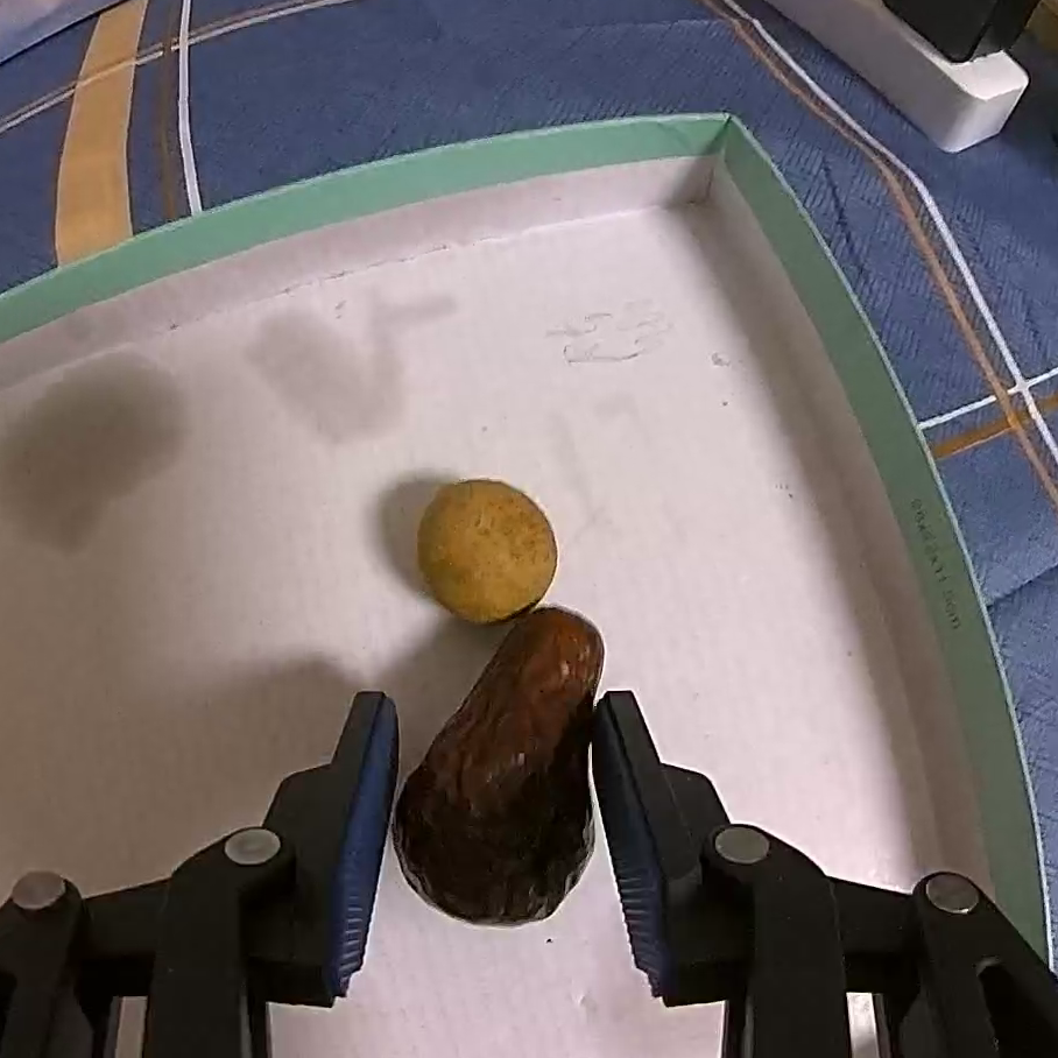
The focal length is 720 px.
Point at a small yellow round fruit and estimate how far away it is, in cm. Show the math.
Position in the image: (489, 548)
Opposite edges: (487, 479), (487, 623)
Size in the image = 623 - 479 = 144 px
Real size ≈ 2.6 cm
Depth = focal length · real size / size in the image = 720 · 2.6 / 144 = 13.0 cm
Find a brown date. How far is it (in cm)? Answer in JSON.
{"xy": [498, 778], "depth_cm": 10.2}
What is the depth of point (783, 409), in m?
0.151
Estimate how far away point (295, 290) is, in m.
0.166
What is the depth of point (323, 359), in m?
0.160
